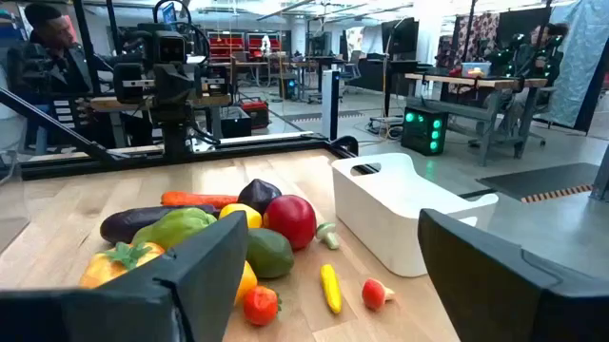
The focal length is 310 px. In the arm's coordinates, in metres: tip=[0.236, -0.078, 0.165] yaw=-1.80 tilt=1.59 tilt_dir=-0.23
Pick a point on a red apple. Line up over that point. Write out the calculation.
Red apple: pixel (288, 218)
Spot straight below the gripper: below the picture
Gap right in the picture ≈ -0.027 m
Gap up in the picture ≈ 0.240 m
Picture right, in the arm's axes = (cos(yaw), sin(yaw)) = (cos(-1.80), sin(-1.80)) = (-0.227, -0.974)
Picture up, in the arm's axes = (-sin(yaw), cos(yaw)) = (0.974, -0.227)
Move = gap right · picture right + gap up · picture up = -0.027 · (-0.227, -0.974) + 0.240 · (0.974, -0.227) = (0.240, -0.028) m
Target = tip + move = (0.236, -0.078) + (0.240, -0.028) = (0.476, -0.106) m
Distance to move = √(0.240² + (-0.028)²) = 0.242 m
Already lined up (within 0.02 m)? 0.242 ≥ 0.02, so no
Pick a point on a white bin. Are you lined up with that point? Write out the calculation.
White bin: pixel (382, 199)
Spot straight below the gripper: below the picture
Gap right in the picture ≈ 0.078 m
Gap up in the picture ≈ 0.221 m
Picture right, in the arm's axes = (cos(yaw), sin(yaw)) = (cos(-1.80), sin(-1.80)) = (-0.227, -0.974)
Picture up, in the arm's axes = (-sin(yaw), cos(yaw)) = (0.974, -0.227)
Move = gap right · picture right + gap up · picture up = 0.078 · (-0.227, -0.974) + 0.221 · (0.974, -0.227) = (0.198, -0.126) m
Target = tip + move = (0.236, -0.078) + (0.198, -0.126) = (0.434, -0.204) m
Distance to move = √(0.198² + (-0.126)²) = 0.235 m
Lined up (within 0.02 m)? 0.235 ≥ 0.02, so no
